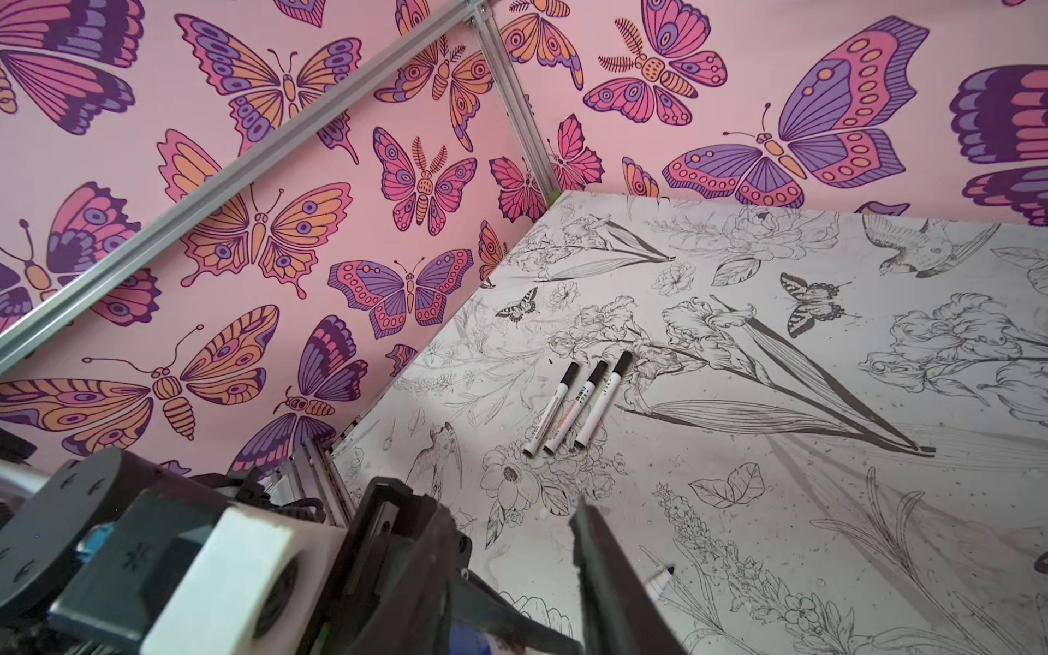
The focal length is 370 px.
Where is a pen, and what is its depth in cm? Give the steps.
Pixel: (547, 415)
Edges: (526, 455), (575, 362)
Span in the image = sqrt((575 - 526)^2 + (455 - 362)^2) = 105 px
Physical span: about 13.6 cm
Distance from the camera = focal length * physical span / span in the image = 370 * 13.6 / 105 = 47.9 cm
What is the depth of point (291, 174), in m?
0.574
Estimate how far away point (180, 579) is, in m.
0.087
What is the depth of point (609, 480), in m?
0.411
